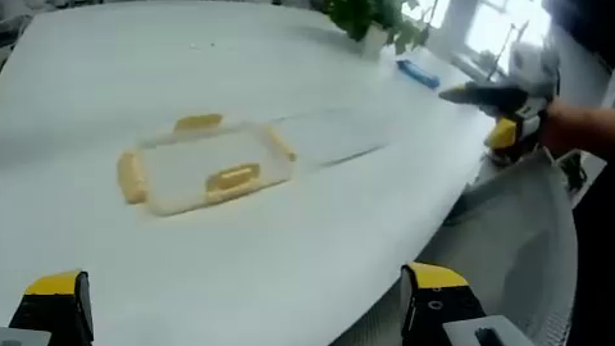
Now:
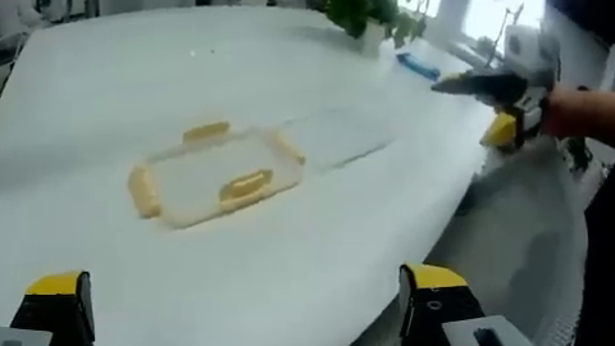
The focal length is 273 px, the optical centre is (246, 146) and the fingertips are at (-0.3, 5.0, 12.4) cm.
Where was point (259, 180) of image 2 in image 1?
[247, 173]
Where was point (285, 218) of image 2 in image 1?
[271, 213]
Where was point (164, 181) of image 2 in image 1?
[152, 168]
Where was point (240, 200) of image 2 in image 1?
[227, 192]
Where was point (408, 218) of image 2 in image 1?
[397, 222]
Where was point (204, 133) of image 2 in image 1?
[196, 124]
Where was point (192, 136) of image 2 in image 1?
[184, 125]
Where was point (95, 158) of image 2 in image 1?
[85, 143]
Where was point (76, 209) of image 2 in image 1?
[64, 193]
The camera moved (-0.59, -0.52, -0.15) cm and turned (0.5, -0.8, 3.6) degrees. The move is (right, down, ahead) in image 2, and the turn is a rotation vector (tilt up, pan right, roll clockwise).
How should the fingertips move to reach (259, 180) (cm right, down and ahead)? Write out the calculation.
In image 1: (247, 173)
Lens distortion: small
Corrected for the turn = (247, 173) rotated by (-0.5, 0.8, -3.6) degrees = (253, 175)
Disparity in x = 253 - 259 = -6 px, too small to triangulate
Estimated depth ≈ 27.3 cm
Right of the camera = (x - centre x) * depth / focal length = (259 - 246) * 27.3 / 273 = 1.3 cm
Down from the camera = (y - centre y) * depth / focal length = (180 - 146) * 27.3 / 273 = 3.4 cm
Offset = (right, down, depth) - fingertips = (1.3, 3.4, 27.3) - (-0.3, 5.0, 12.4) = (1.6, -1.6, 14.9) cm
Between the fingers? no
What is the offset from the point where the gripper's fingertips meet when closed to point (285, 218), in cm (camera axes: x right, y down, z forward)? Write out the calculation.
In image 1: (271, 213)
Lens distortion: small
Corrected for the turn = (271, 213) rotated by (-0.5, 0.8, -3.6) degrees = (279, 214)
Disparity in x = 279 - 285 = -6 px, too small to triangulate
Estimated depth ≈ 27.2 cm
Right of the camera ≈ 4.0 cm
Down from the camera ≈ 7.4 cm
Offset = (right, down, depth) - fingertips = (4.0, 7.4, 27.2) - (-0.3, 5.0, 12.4) = (4.3, 2.4, 14.8) cm
Between the fingers? no
